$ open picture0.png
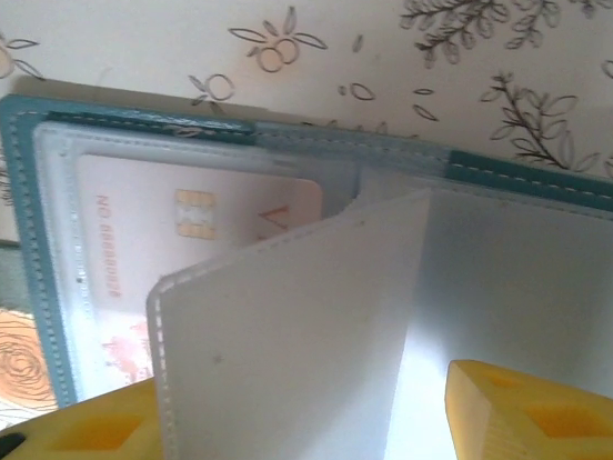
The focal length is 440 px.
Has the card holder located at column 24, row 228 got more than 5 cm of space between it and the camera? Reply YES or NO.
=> YES.
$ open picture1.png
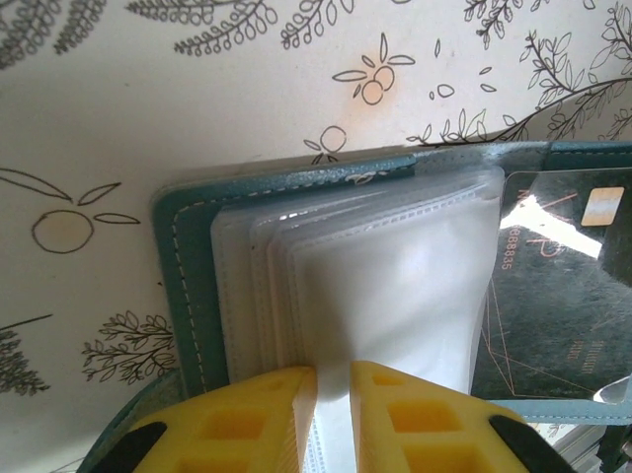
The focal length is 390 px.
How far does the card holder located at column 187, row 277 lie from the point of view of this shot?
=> 7.5 cm.
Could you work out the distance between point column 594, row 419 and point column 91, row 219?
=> 17.3 cm.
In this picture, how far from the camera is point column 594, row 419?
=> 13.9 cm.
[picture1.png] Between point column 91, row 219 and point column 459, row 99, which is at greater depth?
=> Point column 459, row 99.
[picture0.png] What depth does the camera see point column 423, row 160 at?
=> 9.3 cm.
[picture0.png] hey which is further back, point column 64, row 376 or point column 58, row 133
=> Point column 64, row 376.
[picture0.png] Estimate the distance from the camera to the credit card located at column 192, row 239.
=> 10.7 cm.
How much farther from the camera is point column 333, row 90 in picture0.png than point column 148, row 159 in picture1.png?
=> 2.5 cm.
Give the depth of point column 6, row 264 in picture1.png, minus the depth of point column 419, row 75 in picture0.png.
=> -2.5 cm.
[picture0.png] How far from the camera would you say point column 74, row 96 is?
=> 10.0 cm.
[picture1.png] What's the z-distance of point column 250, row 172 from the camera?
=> 7.5 cm.
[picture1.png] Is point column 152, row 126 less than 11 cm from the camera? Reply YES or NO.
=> YES.
